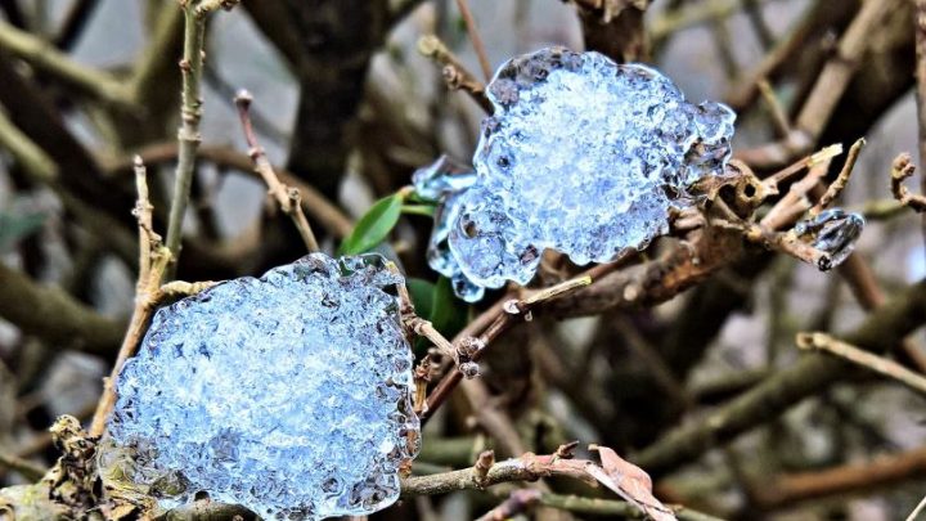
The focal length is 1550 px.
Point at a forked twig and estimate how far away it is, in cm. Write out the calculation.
Position in the image: (270, 176)
Endpoints: (234, 98), (313, 250)
Apparent size = √((313 − 234)² + (250 − 98)²) = 171 px
True size ≈ 3.8 cm
Distance = focal length × true size ÷ apparent size = 1550 × 3.8 ÷ 171 = 34.4 cm
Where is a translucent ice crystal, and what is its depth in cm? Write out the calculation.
Position in the image: (579, 164)
Endpoints: (448, 238), (713, 102)
Apparent size = √((713 − 448)² + (238 − 102)²) = 298 px
True size ≈ 5.9 cm
Distance = focal length × true size ÷ apparent size = 1550 × 5.9 ÷ 298 = 30.7 cm
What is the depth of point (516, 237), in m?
0.307
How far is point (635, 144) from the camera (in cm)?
30.3
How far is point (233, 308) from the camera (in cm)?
29.6
